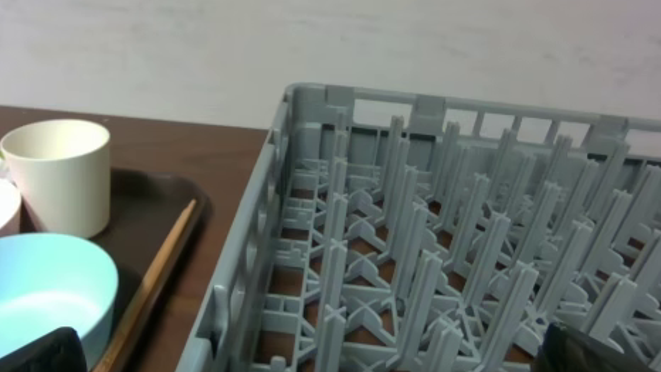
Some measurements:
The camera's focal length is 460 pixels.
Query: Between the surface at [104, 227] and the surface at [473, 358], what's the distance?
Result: Approximately 307mm.
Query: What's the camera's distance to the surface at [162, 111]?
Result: Approximately 610mm.
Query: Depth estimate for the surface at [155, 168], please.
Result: Approximately 495mm.
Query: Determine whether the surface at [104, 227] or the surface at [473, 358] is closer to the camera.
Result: The surface at [473, 358].
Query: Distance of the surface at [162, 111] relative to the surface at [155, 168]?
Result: Approximately 144mm.
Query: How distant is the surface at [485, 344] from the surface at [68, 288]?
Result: Approximately 276mm.
